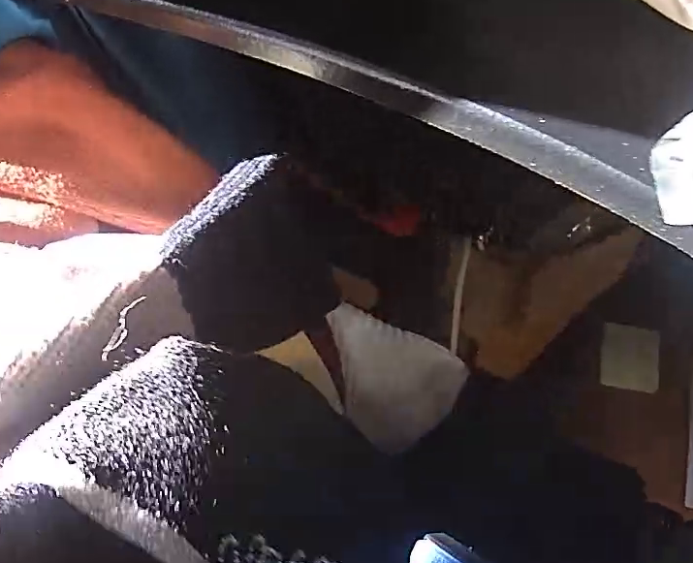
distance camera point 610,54 about 9.1 in
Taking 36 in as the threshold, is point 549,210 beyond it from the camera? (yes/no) no
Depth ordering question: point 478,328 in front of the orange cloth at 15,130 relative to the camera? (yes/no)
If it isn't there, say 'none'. no
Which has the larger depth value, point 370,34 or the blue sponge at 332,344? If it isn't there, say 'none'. none
